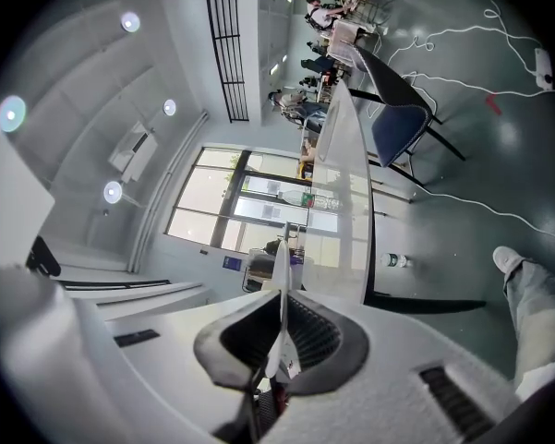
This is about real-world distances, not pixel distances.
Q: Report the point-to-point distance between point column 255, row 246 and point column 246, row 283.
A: 3.8 ft
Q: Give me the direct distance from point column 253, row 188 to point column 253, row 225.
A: 4.2 ft
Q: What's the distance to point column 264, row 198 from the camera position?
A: 14.8 ft
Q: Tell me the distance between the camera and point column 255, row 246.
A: 13.2 ft
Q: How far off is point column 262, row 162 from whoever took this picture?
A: 16.1 ft
